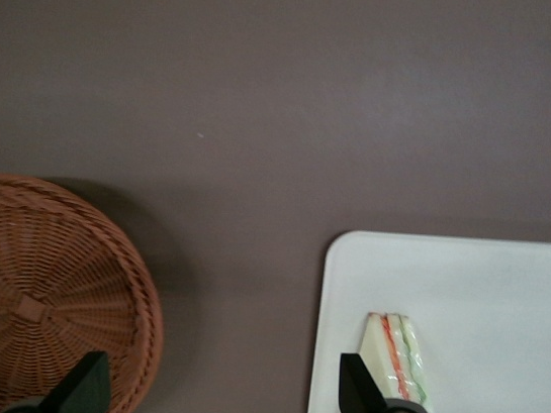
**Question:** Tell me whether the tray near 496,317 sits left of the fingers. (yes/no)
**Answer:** no

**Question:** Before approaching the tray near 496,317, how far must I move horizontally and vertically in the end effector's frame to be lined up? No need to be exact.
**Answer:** 285 mm to the right / 90 mm down

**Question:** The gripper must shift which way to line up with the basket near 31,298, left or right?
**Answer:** left

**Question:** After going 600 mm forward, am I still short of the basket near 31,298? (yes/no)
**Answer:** no

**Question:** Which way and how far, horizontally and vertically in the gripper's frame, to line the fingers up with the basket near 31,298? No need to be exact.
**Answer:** 225 mm to the left / 60 mm down

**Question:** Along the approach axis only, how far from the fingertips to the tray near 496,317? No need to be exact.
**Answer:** approx. 263 mm

